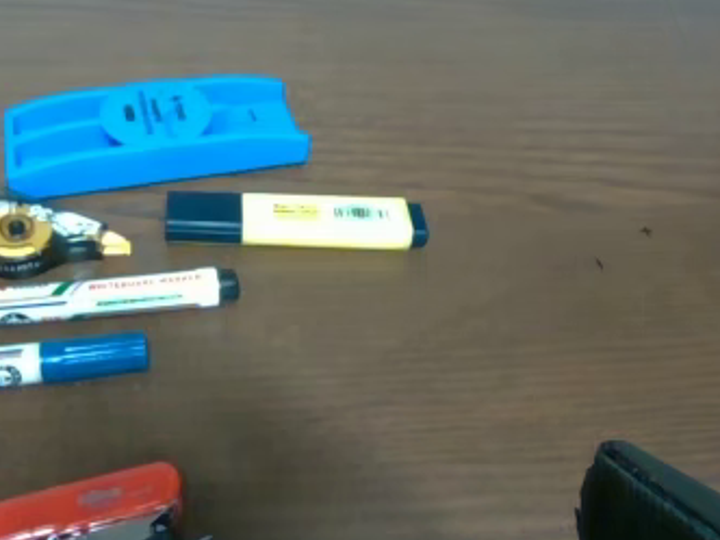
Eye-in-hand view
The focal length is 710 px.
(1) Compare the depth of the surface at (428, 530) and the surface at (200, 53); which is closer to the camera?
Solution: surface at (428, 530)
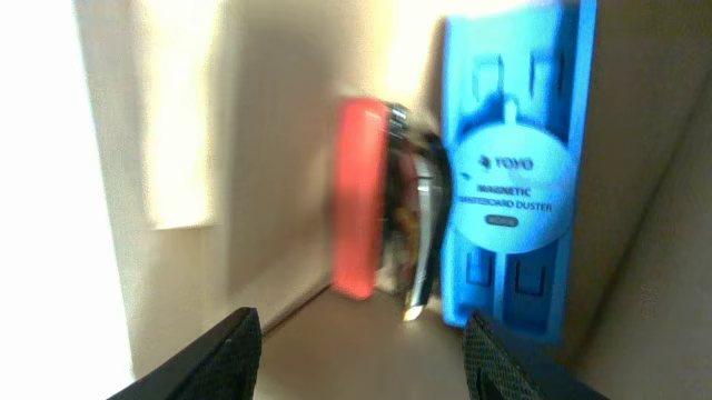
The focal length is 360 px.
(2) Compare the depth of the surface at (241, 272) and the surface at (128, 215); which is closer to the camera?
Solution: surface at (241, 272)
